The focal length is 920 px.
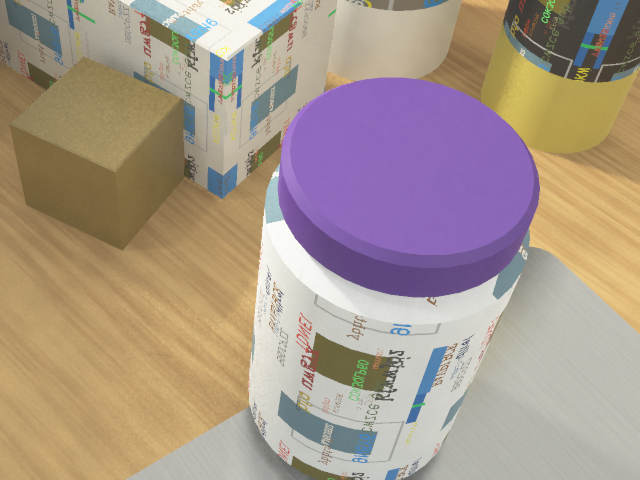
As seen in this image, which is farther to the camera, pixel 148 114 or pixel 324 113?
pixel 148 114

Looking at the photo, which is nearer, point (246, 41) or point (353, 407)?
point (353, 407)

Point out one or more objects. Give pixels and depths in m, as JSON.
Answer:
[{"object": "jar", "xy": [383, 273], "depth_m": 0.204}]

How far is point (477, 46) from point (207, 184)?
6.28 inches

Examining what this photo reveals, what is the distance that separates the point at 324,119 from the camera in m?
0.224

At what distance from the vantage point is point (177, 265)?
33.5 centimetres

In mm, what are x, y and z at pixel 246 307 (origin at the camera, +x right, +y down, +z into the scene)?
(-26, 24, 326)

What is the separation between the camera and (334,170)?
0.214m

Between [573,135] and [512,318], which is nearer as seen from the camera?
[512,318]

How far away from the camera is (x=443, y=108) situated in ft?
0.759

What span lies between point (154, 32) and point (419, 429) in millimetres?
163

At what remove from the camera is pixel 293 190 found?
210mm

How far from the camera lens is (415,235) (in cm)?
20.3

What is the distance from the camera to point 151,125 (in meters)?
0.319

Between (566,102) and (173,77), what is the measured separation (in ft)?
0.523

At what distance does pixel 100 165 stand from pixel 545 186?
183 millimetres

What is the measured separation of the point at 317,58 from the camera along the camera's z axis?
14.32 inches

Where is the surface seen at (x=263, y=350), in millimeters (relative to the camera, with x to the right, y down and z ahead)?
(-16, 31, 258)
